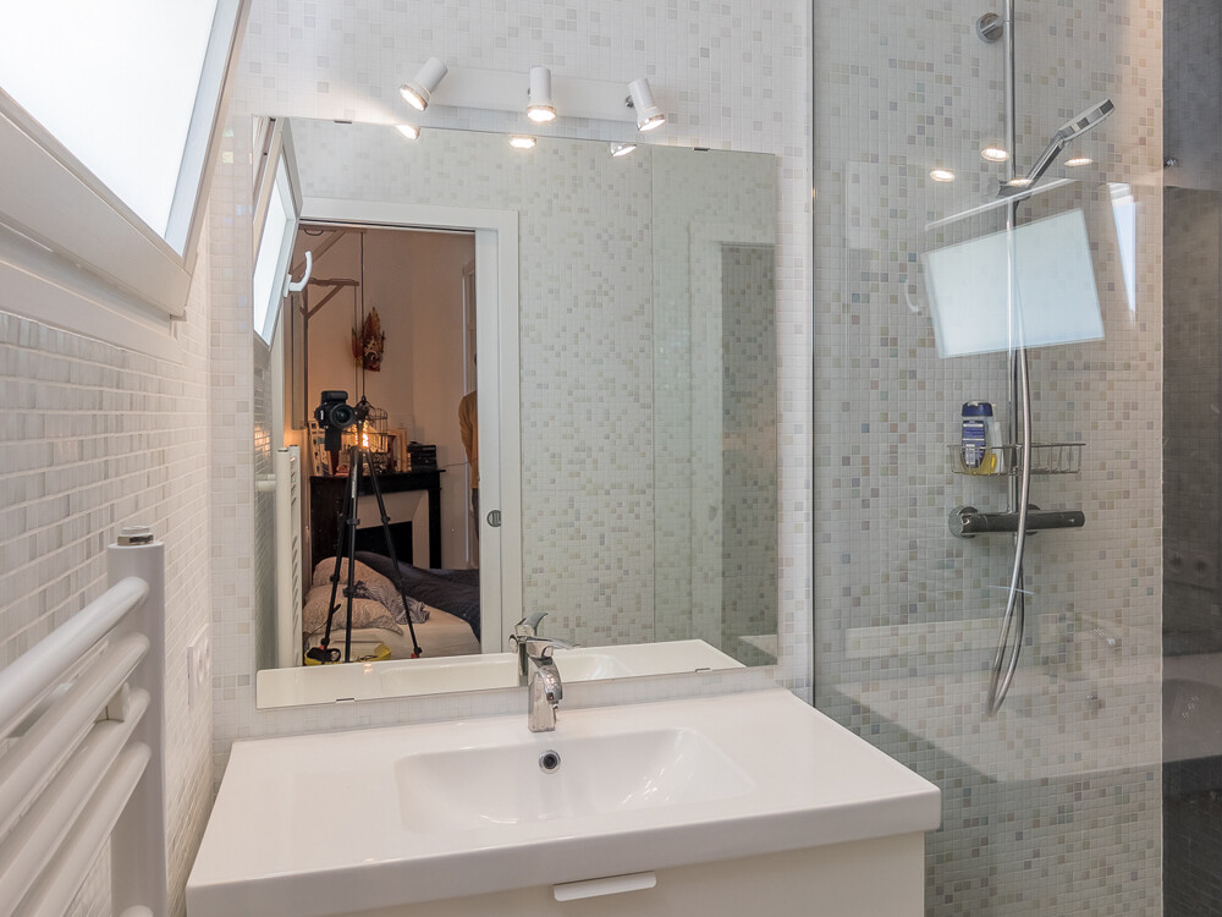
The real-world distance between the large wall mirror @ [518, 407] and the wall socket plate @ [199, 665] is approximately 0.5 meters.
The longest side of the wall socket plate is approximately 0.1 meters.
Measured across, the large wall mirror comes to 0.8 meters.
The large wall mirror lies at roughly 1.6 meters from the camera.
